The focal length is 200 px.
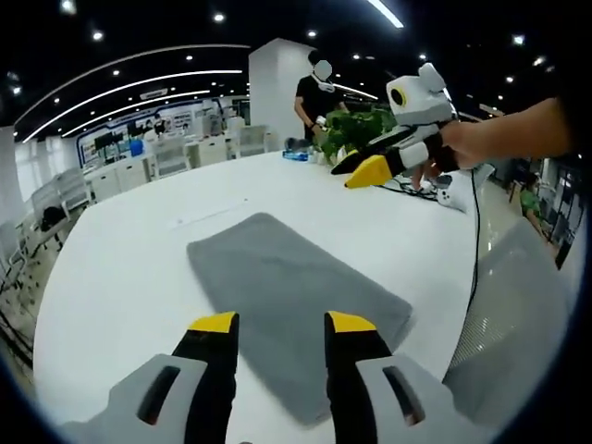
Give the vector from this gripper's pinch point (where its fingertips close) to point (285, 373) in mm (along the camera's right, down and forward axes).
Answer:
(-2, 112, 48)

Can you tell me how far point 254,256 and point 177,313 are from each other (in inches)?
6.68

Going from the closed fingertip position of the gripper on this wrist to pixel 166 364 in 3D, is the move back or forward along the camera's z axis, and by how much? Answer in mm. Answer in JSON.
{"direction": "back", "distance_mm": 77}

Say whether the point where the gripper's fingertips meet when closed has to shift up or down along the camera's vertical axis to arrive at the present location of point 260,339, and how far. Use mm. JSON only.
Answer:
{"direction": "down", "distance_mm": 88}

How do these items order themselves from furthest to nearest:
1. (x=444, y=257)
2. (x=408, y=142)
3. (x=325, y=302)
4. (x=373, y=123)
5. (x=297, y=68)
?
(x=297, y=68) → (x=373, y=123) → (x=444, y=257) → (x=325, y=302) → (x=408, y=142)

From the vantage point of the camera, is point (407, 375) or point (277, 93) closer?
point (407, 375)

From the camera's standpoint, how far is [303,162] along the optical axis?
38.46 inches

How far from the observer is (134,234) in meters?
0.404

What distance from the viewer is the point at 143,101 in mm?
3762

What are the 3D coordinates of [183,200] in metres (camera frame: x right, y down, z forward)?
(-0.347, -0.083, 0.577)

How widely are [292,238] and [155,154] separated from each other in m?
2.566

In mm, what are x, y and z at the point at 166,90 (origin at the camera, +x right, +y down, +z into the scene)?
(-3694, -4056, 3951)

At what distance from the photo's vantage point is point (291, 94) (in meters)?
2.762

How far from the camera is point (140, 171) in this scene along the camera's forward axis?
6.183 feet

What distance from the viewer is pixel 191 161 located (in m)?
2.427

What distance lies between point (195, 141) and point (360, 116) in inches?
99.52

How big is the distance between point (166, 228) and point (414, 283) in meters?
0.556

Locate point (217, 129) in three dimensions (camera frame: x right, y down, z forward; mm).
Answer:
(-1262, -1687, 3019)

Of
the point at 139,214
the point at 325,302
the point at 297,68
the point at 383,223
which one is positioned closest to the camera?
the point at 325,302

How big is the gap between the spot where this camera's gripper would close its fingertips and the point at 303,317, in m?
0.138

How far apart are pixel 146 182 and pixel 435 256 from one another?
279.8cm

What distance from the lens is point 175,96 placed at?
425.3cm

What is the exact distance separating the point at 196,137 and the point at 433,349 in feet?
11.127

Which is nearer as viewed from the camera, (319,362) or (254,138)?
(319,362)

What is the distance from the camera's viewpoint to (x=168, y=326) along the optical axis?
0.210m

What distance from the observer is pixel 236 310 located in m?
0.248

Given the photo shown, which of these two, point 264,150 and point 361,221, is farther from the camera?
point 264,150
